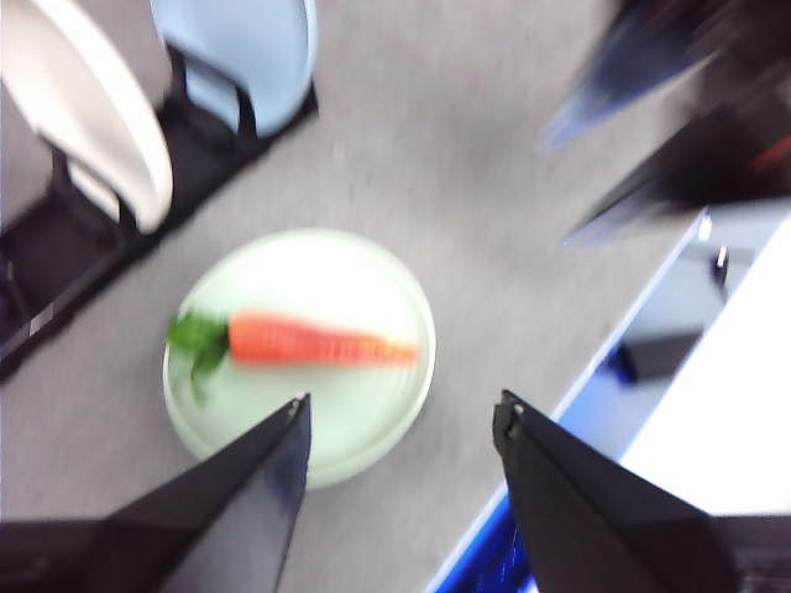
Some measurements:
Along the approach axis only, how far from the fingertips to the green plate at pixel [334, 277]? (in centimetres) 33.8
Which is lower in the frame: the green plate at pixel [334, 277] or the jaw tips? the jaw tips
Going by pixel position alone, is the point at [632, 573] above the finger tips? no
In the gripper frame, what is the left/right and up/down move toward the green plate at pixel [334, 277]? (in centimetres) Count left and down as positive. (+6.0, +7.9)
